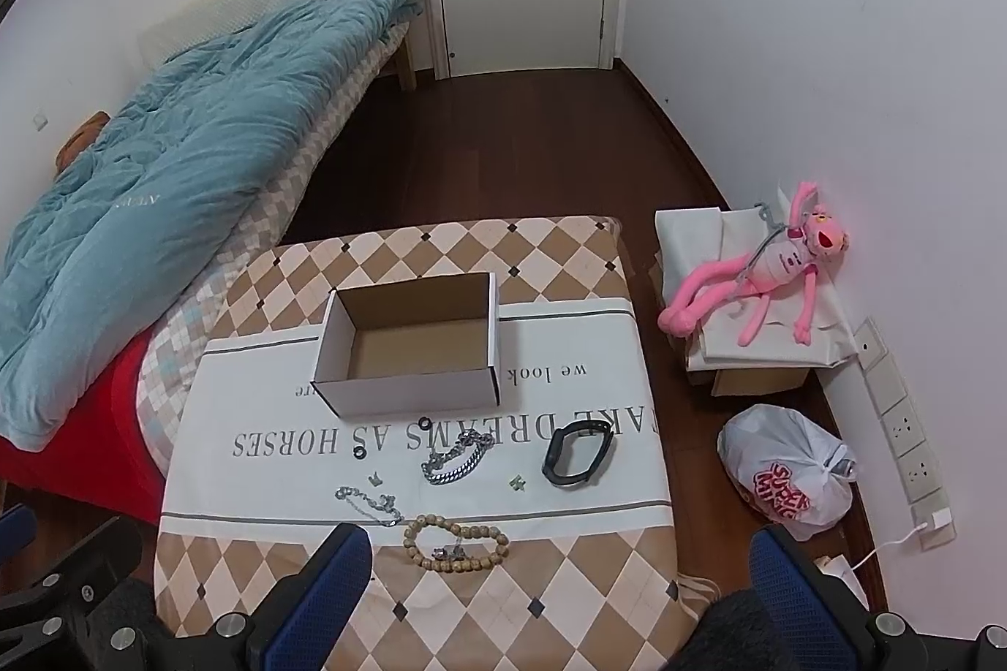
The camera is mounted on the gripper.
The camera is 399 millimeters above the table.
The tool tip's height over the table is 268 millimeters.
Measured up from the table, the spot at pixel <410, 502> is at 0 millimeters.
